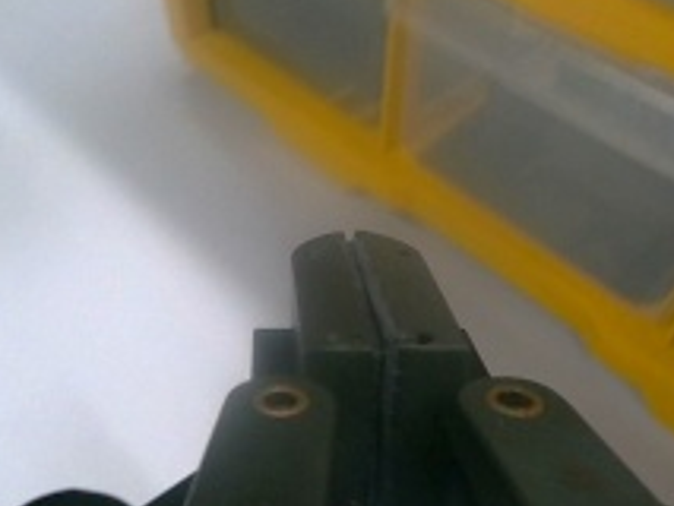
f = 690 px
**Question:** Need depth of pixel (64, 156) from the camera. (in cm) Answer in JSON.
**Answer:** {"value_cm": 31.1}

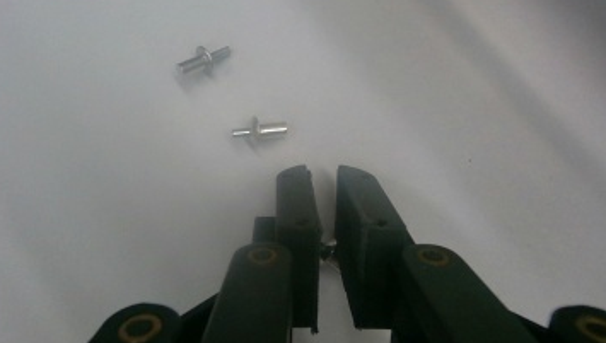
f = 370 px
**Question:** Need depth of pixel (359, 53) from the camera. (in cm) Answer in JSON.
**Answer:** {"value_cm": 12.5}

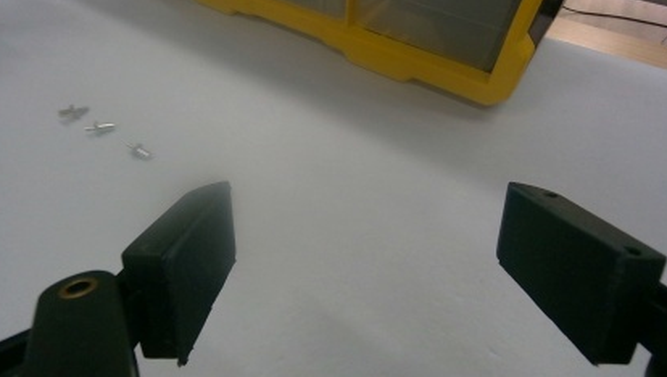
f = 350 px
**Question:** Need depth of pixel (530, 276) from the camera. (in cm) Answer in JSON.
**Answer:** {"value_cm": 8.6}

